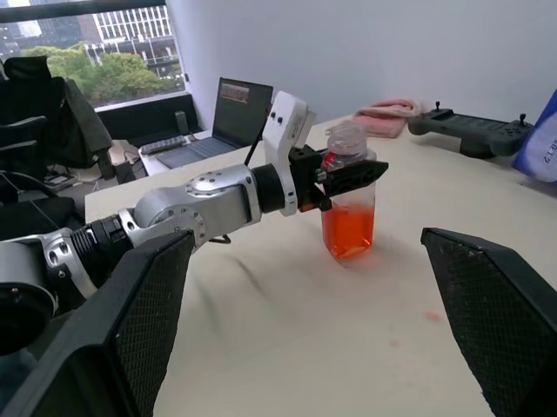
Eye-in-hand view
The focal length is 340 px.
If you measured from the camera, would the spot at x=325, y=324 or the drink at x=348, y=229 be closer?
the spot at x=325, y=324
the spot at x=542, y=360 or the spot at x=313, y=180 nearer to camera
the spot at x=542, y=360
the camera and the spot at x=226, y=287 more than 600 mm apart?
no
